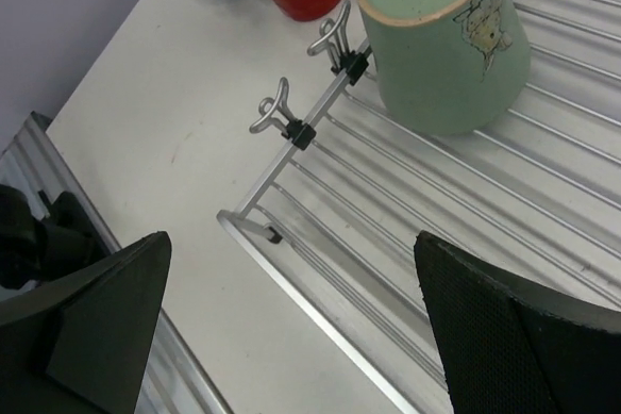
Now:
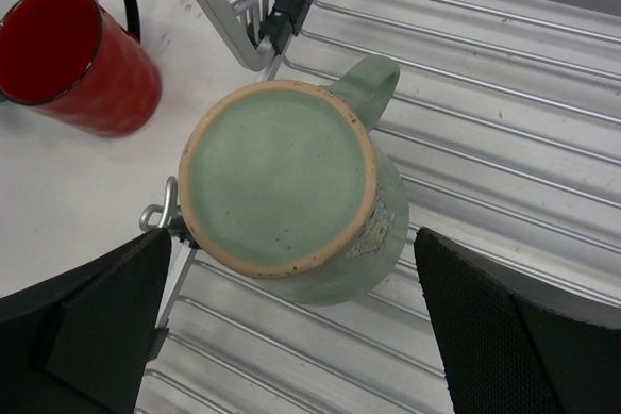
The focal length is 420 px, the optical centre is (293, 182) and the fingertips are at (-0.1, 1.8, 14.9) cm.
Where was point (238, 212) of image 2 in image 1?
out of view
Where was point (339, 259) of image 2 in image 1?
[452, 25]
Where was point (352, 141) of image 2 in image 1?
out of view
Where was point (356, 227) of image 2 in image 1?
out of view
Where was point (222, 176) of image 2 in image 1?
out of view
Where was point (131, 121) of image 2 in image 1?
[318, 7]
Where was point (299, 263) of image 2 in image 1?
[423, 17]
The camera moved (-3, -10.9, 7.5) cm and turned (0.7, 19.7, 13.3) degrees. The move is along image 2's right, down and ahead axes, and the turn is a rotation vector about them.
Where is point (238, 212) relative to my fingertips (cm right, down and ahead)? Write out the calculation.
Match in image 1: out of view, so can't triangulate
Depth by eye ≈ 14.6 cm
Right of the camera = (x − centre x) × depth ÷ focal length = (238 − 293) × 14.6 ÷ 420 = -1.9 cm
Down from the camera = (y − centre y) × depth ÷ focal length = (212 − 182) × 14.6 ÷ 420 = 1.0 cm
Offset = (right, down, depth) − fingertips = (-1.9, 1.0, 14.6) − (-0.1, 1.8, 14.9) = (-1.8, -0.8, -0.3) cm
Between the fingers? yes
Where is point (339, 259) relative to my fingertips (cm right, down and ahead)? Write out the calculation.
Match in image 1: (452, 25)
Lens distortion: small
Without the rotation = (452, 25) rotated by (-0.7, -19.7, -13.3) degrees = (265, 24)
Shift in y = 24 − 259 = -235 px
Pixels from centre = 24 − 182 = -158 px
Depth = (focal length × move down − pixels from centre × move ahead) ÷ shift = (420 × (-10.9) − (-158) × 7.5) ÷ (-235) = (-4578 − (-1185)) ÷ (-235) = -3393 ÷ (-235) = 14.4 cm
Right of the camera = (x − centre x) × depth ÷ focal length = (339 − 293) × 14.4 ÷ 420 = 1.6 cm
Down from the camera = (y − centre y) × depth ÷ focal length = (259 − 182) × 14.4 ÷ 420 = 2.6 cm
Offset = (right, down, depth) − fingertips = (1.6, 2.6, 14.4) − (-0.1, 1.8, 14.9) = (1.7, 0.8, -0.5) cm
Between the fingers? yes
